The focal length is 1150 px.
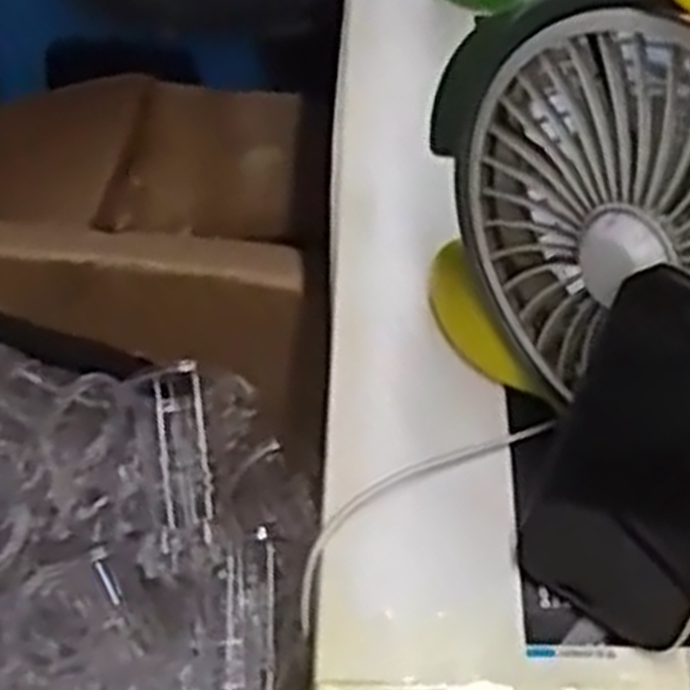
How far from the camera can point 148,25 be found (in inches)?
46.69

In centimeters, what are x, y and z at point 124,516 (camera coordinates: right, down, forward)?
(-13.9, 10.8, 74.9)

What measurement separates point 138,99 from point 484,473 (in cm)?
84.5

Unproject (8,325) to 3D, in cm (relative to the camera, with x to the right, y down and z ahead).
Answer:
(-21.8, -1.3, 76.8)

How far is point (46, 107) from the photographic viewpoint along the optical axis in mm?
1259

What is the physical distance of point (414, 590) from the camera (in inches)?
18.73

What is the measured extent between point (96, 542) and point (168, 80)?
664mm

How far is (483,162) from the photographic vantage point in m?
0.48

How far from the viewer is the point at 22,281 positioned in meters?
0.78

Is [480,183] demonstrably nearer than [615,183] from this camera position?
No

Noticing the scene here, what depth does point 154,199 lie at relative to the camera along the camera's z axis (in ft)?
4.03

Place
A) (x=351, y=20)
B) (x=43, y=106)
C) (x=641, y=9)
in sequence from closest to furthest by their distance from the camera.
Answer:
1. (x=641, y=9)
2. (x=351, y=20)
3. (x=43, y=106)

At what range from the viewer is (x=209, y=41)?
122.3 cm

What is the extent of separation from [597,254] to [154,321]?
1.364ft

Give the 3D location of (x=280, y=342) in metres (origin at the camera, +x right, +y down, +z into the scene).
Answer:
(-0.043, -0.002, 0.780)

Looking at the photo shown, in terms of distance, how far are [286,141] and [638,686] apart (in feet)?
2.84

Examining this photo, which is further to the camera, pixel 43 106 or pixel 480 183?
pixel 43 106

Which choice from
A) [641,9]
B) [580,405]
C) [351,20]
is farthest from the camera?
[351,20]

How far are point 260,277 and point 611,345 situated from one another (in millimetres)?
270

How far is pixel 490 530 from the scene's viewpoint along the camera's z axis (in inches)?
19.26

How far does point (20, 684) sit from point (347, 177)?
317mm

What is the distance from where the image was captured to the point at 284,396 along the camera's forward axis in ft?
2.60
